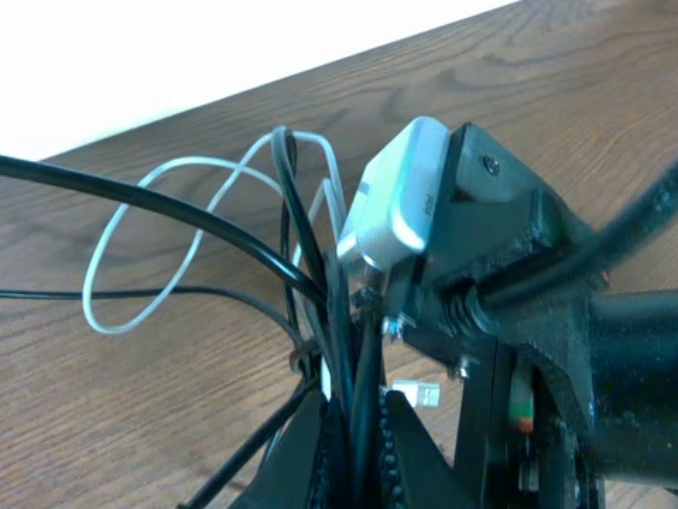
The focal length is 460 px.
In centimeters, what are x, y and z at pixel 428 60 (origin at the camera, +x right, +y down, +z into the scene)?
(10.7, -23.1, 54.0)

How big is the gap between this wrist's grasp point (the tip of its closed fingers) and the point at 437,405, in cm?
30.7

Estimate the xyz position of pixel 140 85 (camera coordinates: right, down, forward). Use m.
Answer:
(-0.175, -0.149, 0.412)

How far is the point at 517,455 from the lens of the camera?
11.9 cm

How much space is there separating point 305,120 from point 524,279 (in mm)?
419

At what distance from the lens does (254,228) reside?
16.70 inches

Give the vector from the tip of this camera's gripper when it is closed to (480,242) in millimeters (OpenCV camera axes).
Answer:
(26, -36, -1)

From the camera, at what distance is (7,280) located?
0.377m

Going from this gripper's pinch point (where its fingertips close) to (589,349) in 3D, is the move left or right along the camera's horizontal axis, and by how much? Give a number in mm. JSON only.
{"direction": "right", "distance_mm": 68}

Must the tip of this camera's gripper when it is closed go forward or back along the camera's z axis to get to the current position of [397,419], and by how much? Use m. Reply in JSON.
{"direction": "back", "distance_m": 0.017}

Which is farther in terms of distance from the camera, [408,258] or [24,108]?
[24,108]

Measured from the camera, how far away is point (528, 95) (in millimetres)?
539

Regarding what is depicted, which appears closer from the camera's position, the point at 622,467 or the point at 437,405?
the point at 622,467

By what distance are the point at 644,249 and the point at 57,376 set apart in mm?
561

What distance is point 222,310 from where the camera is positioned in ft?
1.281

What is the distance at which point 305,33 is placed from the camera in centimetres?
46.4

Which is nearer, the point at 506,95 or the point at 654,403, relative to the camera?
the point at 654,403

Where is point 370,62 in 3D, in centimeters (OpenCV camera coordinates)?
(3.7, -22.0, 52.5)

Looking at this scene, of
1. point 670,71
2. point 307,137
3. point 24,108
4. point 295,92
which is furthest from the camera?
point 670,71

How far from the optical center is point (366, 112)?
496 millimetres

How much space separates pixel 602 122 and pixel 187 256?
49.7cm

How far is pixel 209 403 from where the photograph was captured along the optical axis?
360 mm

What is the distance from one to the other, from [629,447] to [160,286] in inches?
14.05

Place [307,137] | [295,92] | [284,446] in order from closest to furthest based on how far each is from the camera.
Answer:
[284,446] → [307,137] → [295,92]

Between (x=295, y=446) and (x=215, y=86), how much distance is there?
0.453 metres

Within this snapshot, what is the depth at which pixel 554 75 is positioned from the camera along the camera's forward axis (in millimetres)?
560
